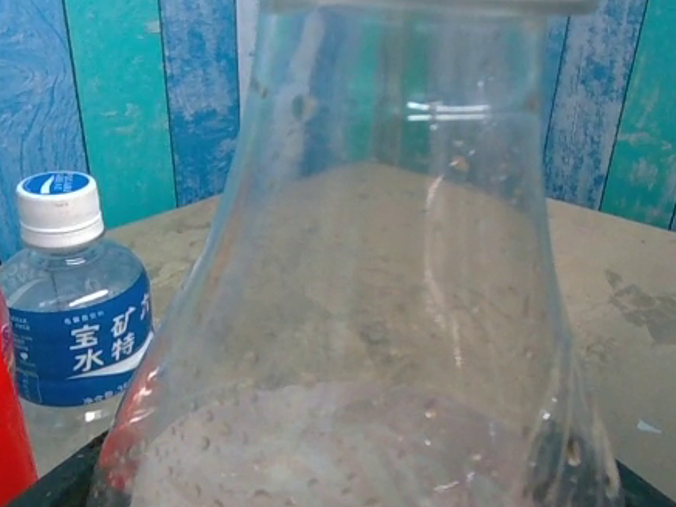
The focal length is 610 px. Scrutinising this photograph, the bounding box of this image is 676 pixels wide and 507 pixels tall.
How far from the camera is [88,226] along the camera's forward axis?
23.7cm

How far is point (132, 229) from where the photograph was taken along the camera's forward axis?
0.578 meters

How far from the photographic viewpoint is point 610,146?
711mm

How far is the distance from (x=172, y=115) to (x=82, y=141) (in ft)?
0.329

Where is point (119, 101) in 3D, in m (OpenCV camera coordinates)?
(-0.206, -0.144, 0.565)

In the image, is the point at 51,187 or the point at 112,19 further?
the point at 112,19

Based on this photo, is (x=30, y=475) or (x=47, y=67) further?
(x=47, y=67)

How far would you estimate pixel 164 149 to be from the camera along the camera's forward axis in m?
0.619

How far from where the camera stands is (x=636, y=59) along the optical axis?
0.664 metres

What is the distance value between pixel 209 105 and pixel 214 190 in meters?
0.096

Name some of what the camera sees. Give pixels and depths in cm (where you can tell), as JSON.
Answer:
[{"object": "clear bottle", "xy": [361, 340]}, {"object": "blue-label bottle", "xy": [75, 333], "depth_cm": 23.4}]

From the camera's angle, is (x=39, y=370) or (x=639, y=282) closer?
(x=39, y=370)

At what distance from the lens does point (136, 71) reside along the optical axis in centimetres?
56.9

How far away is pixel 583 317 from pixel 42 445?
0.386 metres

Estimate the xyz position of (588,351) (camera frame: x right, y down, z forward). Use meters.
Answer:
(0.179, 0.070, 0.431)

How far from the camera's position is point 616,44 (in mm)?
672

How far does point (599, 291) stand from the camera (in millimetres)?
511

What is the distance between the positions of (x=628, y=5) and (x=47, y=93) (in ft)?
1.962
